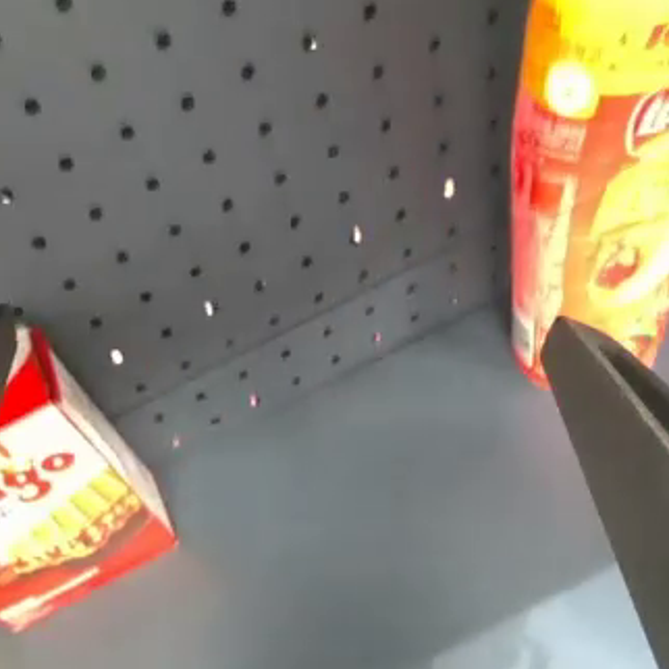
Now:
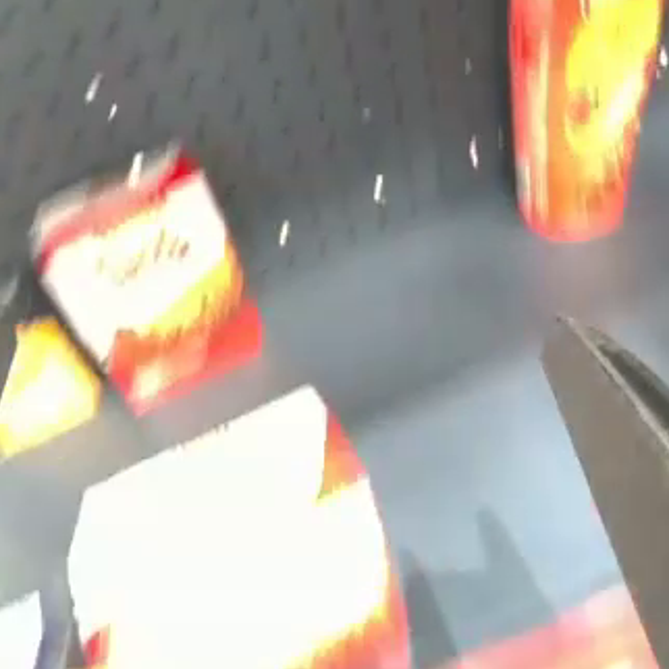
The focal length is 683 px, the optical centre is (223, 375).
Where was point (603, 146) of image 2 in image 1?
[642, 306]
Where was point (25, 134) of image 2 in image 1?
out of view
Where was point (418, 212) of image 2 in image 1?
[383, 348]
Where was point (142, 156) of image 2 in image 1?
out of view
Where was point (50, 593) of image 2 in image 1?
out of view
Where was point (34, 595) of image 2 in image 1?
out of view
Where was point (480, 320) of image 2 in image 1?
[466, 536]
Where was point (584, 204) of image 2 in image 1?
hidden
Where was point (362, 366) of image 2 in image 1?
[305, 599]
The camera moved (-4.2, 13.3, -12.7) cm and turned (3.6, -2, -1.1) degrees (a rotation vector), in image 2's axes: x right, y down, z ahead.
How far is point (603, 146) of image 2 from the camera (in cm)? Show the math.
Match in image 1: (642, 306)
Lens distortion: small
Corrected for the turn = (642, 306) rotated by (-3.6, 2, 1.1) degrees = (675, 356)
Disparity in y = 356 - 146 = 210 px
Pixels from centre = 356 - 375 = -19 px
Depth = (focal length * move down - pixels from centre * move ahead) / disparity = (683 * 13.3 - (-19) * (-12.7)) / 210 = (9083.9 - 241.3) / 210 = 8842.6 / 210 = 42.1 cm
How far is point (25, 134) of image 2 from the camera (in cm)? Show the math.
Match in image 1: out of view, so can't triangulate
Estimated depth ~ 39.4 cm
